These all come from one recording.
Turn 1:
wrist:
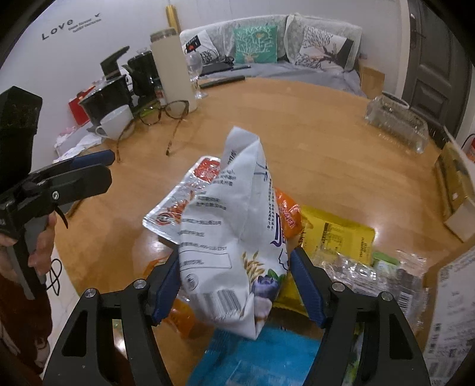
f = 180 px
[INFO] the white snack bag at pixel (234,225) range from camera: 106 mm.
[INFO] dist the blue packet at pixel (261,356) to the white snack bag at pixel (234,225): 81 mm.
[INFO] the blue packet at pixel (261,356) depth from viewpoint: 75 mm.
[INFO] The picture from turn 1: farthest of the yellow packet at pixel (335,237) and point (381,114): Point (381,114).
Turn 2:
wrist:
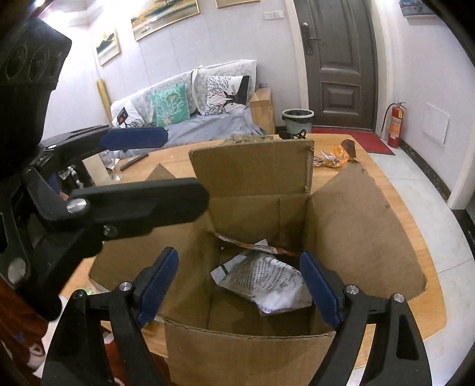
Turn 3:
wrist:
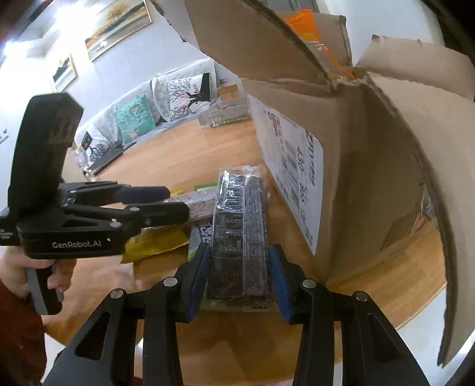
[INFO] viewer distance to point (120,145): 1426 mm.
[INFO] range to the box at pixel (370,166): 43 mm.
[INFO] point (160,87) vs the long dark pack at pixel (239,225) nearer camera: The long dark pack at pixel (239,225).
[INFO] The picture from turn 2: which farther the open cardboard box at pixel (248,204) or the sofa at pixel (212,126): The sofa.
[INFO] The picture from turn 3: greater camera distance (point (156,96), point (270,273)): Point (156,96).
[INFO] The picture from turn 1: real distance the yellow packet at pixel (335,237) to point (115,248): 237 mm.
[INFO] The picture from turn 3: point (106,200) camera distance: 148 mm.
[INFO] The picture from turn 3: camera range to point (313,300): 65 mm.
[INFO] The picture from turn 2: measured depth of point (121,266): 120 mm.
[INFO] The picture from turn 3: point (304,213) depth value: 100 mm.
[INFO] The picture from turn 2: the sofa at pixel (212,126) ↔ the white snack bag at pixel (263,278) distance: 1267 mm.
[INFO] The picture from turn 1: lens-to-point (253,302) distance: 87 mm.
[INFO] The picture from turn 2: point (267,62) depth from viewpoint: 1339 mm.
